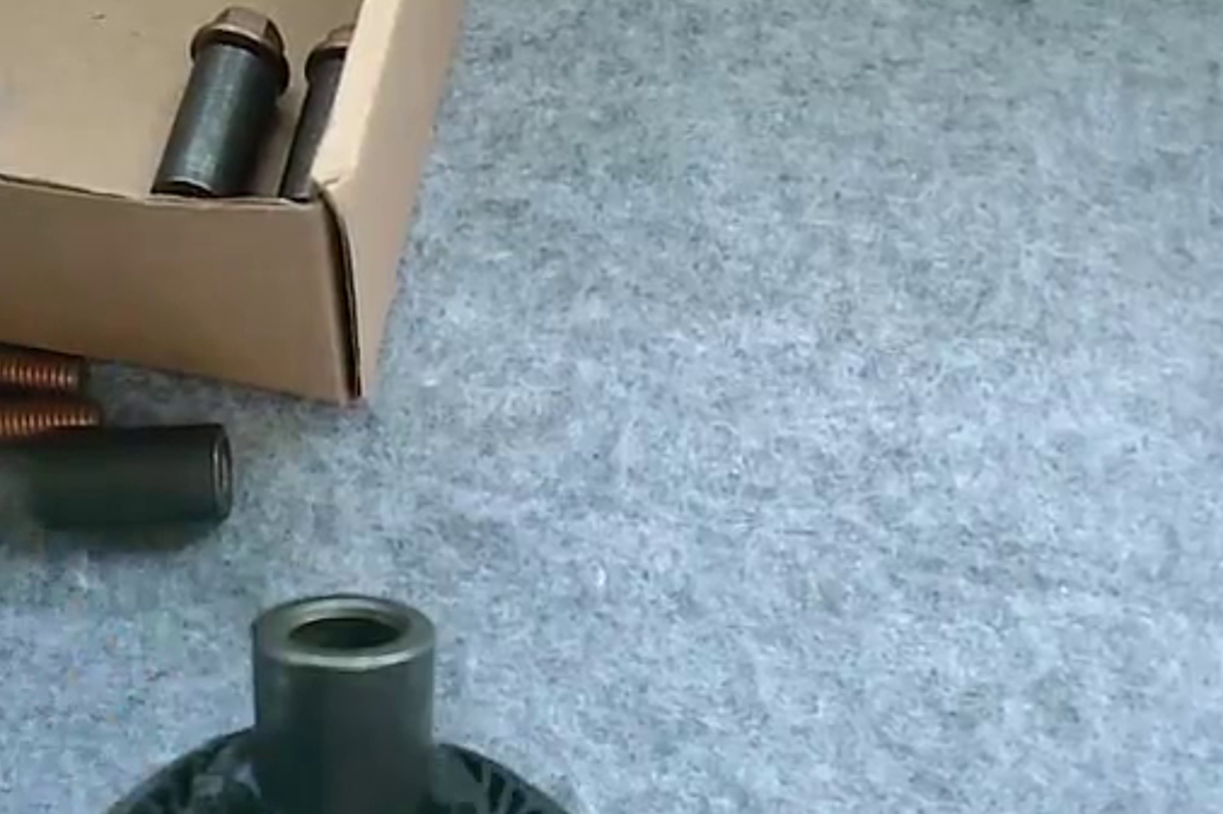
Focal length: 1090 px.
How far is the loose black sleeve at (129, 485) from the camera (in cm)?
19.4
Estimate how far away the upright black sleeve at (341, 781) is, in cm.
11.3
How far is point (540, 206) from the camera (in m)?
0.233
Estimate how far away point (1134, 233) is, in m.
0.228
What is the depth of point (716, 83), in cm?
23.8
